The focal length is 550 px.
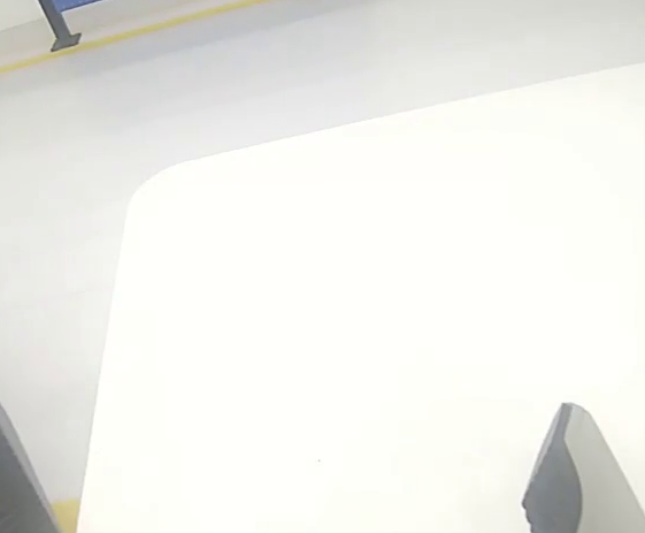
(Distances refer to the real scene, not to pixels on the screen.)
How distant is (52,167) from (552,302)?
2198 mm

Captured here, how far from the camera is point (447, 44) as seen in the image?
7.441 feet

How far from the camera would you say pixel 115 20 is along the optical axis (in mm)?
2971

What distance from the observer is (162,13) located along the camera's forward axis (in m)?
2.98

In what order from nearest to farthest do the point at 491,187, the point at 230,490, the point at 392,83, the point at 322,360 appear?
the point at 230,490 < the point at 322,360 < the point at 491,187 < the point at 392,83

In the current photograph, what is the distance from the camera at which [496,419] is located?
0.899 ft

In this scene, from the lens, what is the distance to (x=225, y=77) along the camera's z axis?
7.838 feet

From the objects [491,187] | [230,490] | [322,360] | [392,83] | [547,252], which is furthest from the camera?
[392,83]

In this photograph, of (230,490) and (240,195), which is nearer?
(230,490)

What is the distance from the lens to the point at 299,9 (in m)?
2.74

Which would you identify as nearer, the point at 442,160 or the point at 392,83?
the point at 442,160

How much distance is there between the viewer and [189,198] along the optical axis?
0.47 meters

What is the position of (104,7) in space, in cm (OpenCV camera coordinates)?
(-108.8, -127.5, 293.0)

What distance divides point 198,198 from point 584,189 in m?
0.28

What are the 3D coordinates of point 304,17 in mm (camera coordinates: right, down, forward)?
(-87, -1072, 2661)

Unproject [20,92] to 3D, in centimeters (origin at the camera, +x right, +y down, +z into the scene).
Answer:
(-143.0, -82.2, 269.1)

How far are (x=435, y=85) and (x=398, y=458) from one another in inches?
77.42

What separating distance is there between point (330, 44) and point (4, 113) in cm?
149.4

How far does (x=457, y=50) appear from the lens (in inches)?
87.44

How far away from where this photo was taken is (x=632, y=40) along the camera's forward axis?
6.864 feet

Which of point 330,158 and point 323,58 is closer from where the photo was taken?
point 330,158

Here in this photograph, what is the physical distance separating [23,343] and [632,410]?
1.60m

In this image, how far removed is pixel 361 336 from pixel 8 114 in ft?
9.04
